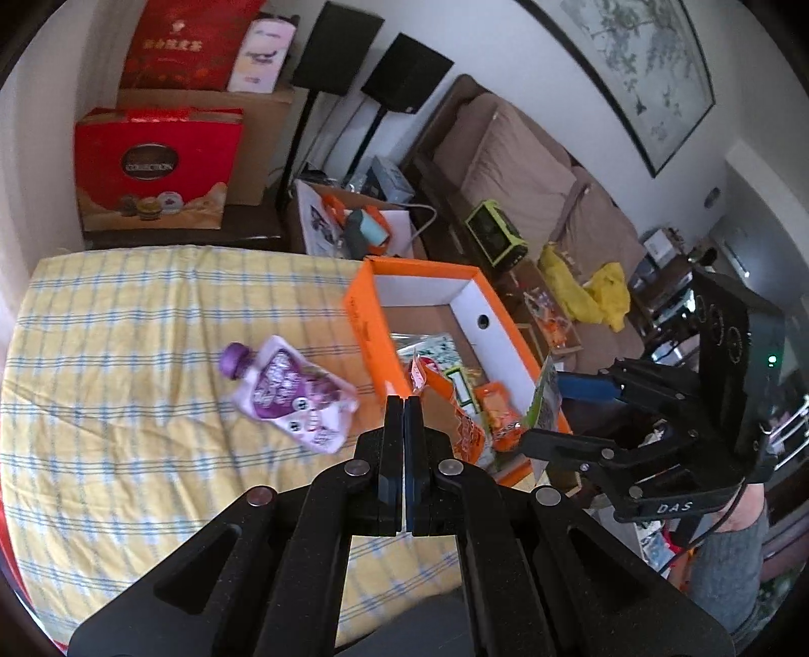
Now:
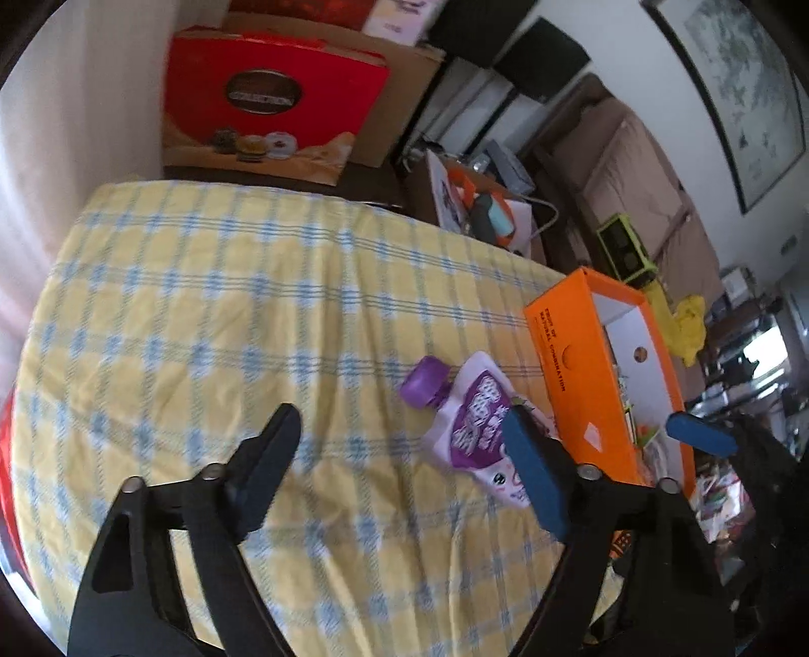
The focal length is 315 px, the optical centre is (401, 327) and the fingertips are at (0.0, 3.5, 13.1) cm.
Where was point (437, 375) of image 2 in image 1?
[237, 353]
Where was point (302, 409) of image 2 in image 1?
[161, 386]
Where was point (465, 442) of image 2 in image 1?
[264, 399]
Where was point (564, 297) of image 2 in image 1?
[357, 285]
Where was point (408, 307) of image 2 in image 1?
[233, 314]
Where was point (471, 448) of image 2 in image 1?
[268, 403]
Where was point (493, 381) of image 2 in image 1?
[286, 355]
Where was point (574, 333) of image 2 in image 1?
[367, 312]
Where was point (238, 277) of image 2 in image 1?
[126, 311]
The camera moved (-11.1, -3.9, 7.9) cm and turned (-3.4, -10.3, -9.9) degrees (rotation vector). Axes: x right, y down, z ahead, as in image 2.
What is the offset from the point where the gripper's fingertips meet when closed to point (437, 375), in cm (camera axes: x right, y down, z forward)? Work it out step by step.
In image 1: (237, 353)
Lens distortion: too large to triangulate
Depth ≈ 17.3 cm
Right of the camera = (x - centre x) · depth / focal length = (437 - 401) · 17.3 / 315 = 2.0 cm
Down from the camera = (y - centre y) · depth / focal length = (375 - 327) · 17.3 / 315 = 2.6 cm
From the fingertips = (right, down, depth) - fingertips = (2.0, 2.6, 17.3) - (0.0, 3.5, 13.1) = (2.0, -0.9, 4.2) cm
Between the fingers? no
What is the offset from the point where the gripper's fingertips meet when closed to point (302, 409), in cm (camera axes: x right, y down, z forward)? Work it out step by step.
In image 1: (161, 386)
Lens distortion: large, but it has little effect on this depth
With the camera's turn undone = (161, 386) rotated by (3.4, 10.3, 9.9) degrees = (237, 329)
Parallax in y = 329 - 409 = -80 px
Pixels from centre = 329 - 327 = 2 px
Depth = (focal length · move down - pixels from centre · move ahead) / parallax = (315 · (-3.9) - 2 · 7.9) / (-80) = (-1228.5 - 15.8) / (-80) = -1244.3 / (-80) = 15.6 cm
Right of the camera ≈ -5.2 cm
Down from the camera ≈ 4.3 cm
From the fingertips = (right, down, depth) - fingertips = (-5.2, 4.3, 15.6) - (0.0, 3.5, 13.1) = (-5.2, 0.8, 2.5) cm
Between the fingers? no
